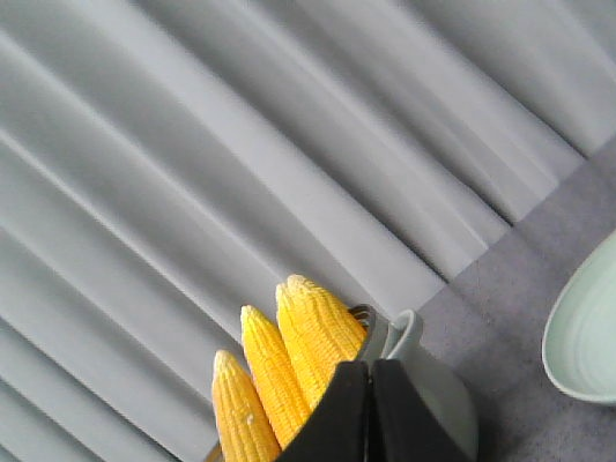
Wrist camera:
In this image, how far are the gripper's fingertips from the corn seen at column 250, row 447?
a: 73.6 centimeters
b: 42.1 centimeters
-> b
